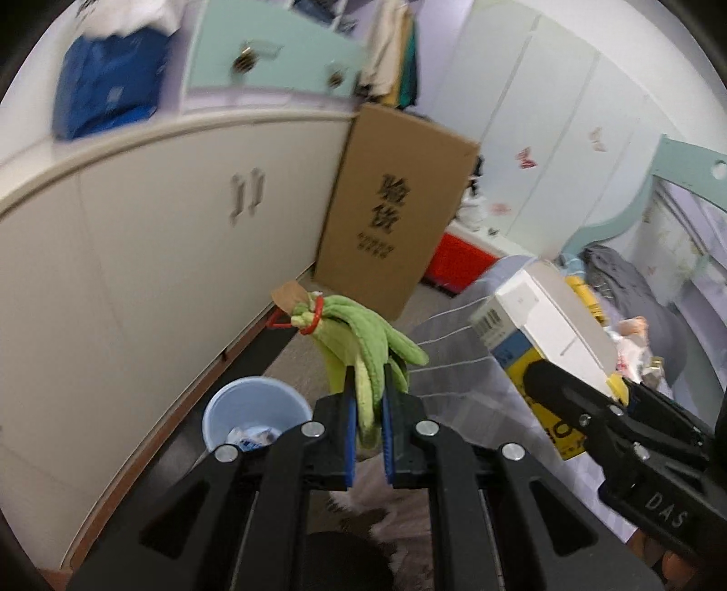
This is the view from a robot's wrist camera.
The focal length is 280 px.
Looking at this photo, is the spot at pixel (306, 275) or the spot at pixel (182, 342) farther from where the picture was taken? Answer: the spot at pixel (306, 275)
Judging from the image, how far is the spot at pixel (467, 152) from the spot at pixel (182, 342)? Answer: 101.3 centimeters
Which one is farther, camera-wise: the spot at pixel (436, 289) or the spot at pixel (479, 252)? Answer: the spot at pixel (436, 289)
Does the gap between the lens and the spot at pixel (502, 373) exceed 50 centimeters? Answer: no
